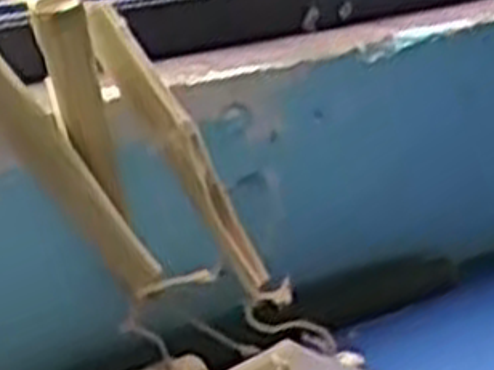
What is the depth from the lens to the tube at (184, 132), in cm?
70.7
